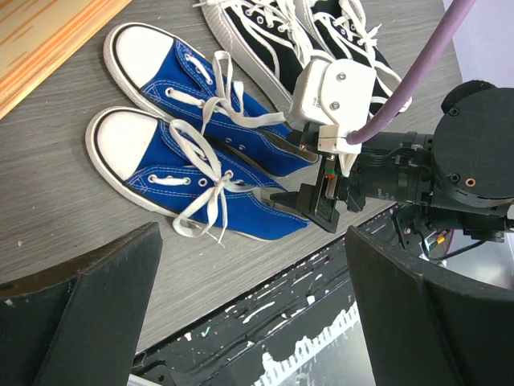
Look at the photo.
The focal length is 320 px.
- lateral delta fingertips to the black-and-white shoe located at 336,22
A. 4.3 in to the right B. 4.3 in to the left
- A
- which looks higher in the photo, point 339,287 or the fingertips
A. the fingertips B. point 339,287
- A
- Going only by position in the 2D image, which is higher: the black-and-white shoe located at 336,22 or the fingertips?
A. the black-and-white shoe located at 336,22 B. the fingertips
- A
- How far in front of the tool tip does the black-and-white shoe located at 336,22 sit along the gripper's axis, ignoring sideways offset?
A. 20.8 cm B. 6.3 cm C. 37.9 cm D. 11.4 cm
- C
